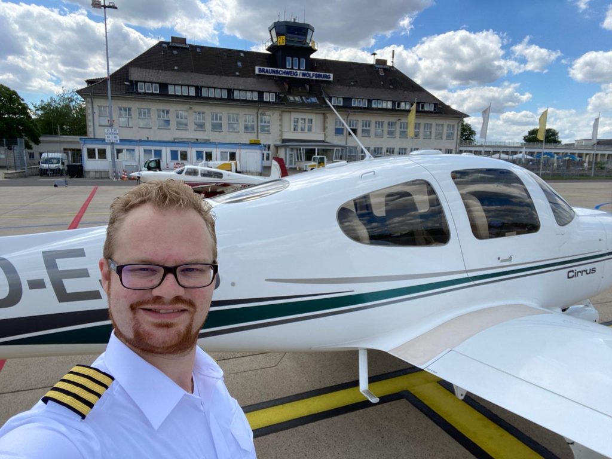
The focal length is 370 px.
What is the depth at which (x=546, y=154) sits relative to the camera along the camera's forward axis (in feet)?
250

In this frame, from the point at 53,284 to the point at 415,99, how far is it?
178 feet

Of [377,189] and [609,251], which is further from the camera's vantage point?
[609,251]

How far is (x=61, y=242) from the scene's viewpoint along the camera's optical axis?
232cm

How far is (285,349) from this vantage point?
8.93 feet

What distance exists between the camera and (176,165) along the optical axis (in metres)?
32.9

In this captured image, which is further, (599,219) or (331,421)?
(599,219)

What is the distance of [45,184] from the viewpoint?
962 inches

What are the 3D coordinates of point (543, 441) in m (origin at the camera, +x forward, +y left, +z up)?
(2.76, -1.76, -1.57)

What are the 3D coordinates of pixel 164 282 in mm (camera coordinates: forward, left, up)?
(1017, 387, -144)

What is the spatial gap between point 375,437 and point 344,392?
604 millimetres

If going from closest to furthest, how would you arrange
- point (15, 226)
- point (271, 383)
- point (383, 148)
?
point (271, 383), point (15, 226), point (383, 148)

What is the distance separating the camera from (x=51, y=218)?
11820mm

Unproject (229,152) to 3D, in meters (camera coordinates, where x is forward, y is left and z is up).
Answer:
(36.81, 7.53, 7.59)

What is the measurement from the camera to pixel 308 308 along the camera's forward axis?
2.58 metres

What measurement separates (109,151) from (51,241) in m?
35.6

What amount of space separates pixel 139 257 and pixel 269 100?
47881mm

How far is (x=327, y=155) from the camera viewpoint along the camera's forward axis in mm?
46906

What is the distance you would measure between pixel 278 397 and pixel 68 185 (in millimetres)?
26066

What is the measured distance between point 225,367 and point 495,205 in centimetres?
297

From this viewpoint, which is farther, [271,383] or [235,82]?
[235,82]

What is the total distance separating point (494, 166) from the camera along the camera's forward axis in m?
3.46

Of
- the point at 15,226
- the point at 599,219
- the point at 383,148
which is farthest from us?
the point at 383,148
